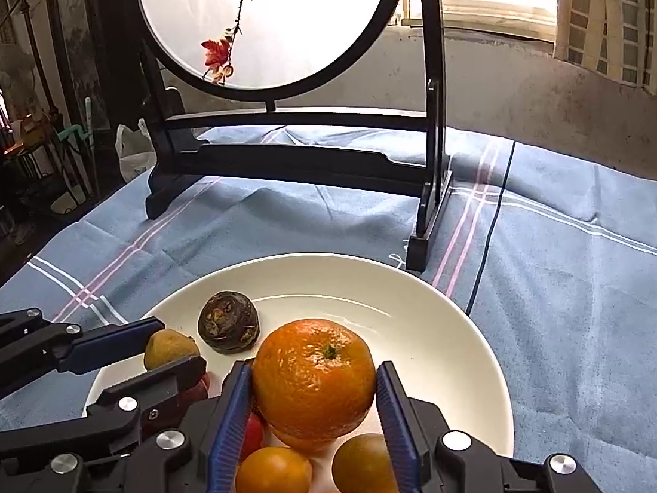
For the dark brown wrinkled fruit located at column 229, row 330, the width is 44 millimetres.
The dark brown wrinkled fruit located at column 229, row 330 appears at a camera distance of 242 millimetres.
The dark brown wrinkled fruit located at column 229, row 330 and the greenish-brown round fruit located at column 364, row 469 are 131 millimetres apart.
